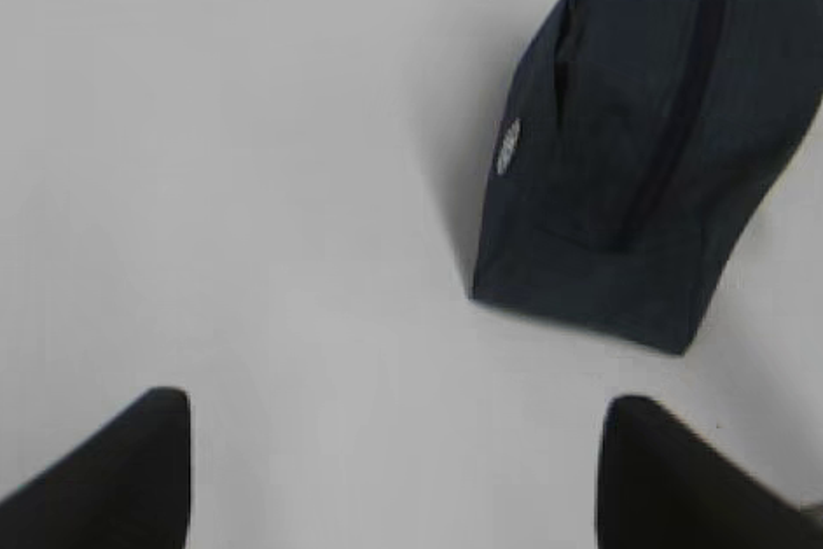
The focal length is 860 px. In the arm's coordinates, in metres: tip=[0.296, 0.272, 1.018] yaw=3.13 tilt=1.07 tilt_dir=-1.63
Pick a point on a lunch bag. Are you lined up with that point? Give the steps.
Lunch bag: at (663, 119)
Going straight down, the gripper lands: below the image
Gap right in the image ≈ 0.122 m
Gap up in the image ≈ 0.200 m
Image right, in the arm's axes = (cos(yaw), sin(yaw)) = (cos(3.13), sin(3.13)) = (-1.000, 0.012)
Image up, in the arm's axes = (-sin(yaw), cos(yaw)) = (-0.012, -1.000)
Move = gap right × image right + gap up × image up = 0.122 × (-1.000, 0.012) + 0.200 × (-0.012, -1.000) = (-0.124, -0.199) m
New position = tip + move = (0.296, 0.272) + (-0.124, -0.199) = (0.172, 0.073) m
Distance to move = √((-0.124)² + (-0.199)²) = 0.234 m
Lined up (within 0.02 m)? 0.234 ≥ 0.02, so no
